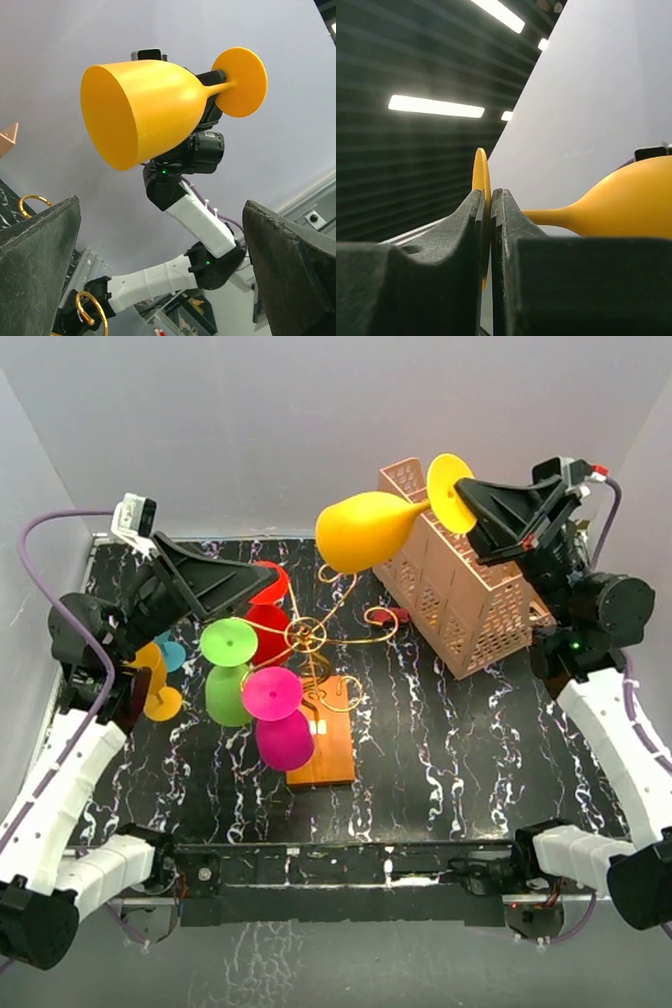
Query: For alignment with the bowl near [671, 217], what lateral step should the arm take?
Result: 91 millimetres right.
